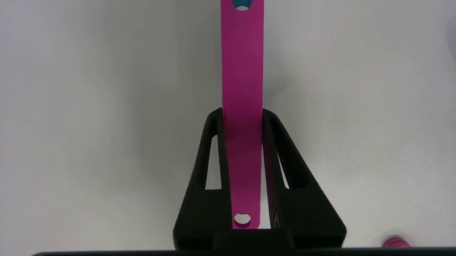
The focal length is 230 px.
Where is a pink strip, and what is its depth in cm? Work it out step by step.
Pixel: (243, 25)
Opposite edges: (223, 114), (262, 114)
Apparent size = 262 - 223 = 39 px
True size ≈ 1.9 cm
Distance from the camera = focal length * true size / apparent size = 230 * 1.9 / 39 = 11.2 cm
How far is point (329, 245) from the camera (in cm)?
6.4
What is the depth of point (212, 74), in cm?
13.6
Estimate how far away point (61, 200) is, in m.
0.15
